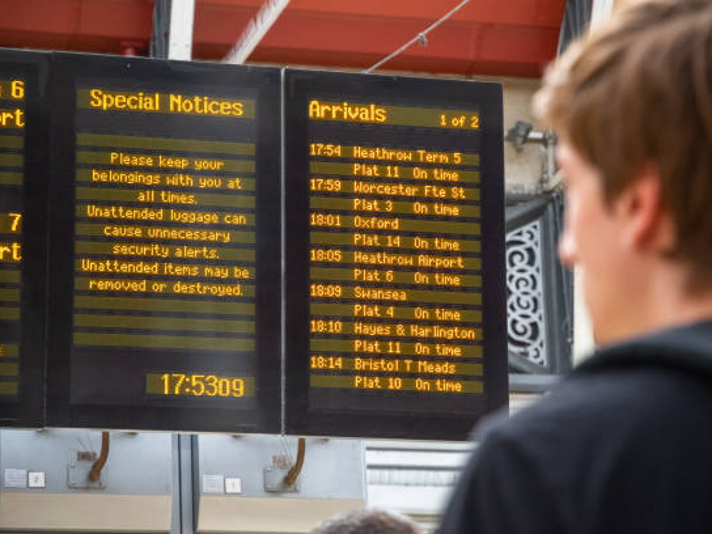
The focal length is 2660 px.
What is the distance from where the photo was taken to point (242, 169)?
1051 cm

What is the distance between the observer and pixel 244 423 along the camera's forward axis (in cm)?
995

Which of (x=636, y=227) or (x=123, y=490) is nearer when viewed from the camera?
(x=636, y=227)

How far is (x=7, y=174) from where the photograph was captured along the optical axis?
10.3 meters

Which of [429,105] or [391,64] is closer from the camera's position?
[429,105]

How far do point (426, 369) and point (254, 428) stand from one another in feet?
2.63

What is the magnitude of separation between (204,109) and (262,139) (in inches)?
10.2

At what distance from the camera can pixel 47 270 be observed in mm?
10079

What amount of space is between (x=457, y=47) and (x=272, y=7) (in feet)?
12.8

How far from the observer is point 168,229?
10260mm

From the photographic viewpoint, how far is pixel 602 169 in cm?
199

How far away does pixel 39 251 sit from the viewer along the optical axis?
10.1 meters

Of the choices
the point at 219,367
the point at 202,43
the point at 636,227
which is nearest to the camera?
the point at 636,227

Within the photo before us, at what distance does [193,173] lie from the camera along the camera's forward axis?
410 inches

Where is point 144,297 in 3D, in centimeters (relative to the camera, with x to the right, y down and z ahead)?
(-80, 12, 1008)

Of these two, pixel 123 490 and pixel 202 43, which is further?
pixel 202 43

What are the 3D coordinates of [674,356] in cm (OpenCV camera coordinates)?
(22, 6, 182)

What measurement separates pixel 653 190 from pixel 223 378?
8120mm

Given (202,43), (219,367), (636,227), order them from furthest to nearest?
1. (202,43)
2. (219,367)
3. (636,227)

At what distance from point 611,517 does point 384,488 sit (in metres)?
15.6

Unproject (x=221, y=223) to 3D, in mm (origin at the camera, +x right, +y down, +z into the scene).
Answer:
(-521, -170, 10337)

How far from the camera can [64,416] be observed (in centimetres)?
978

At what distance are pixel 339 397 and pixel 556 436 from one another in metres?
8.35
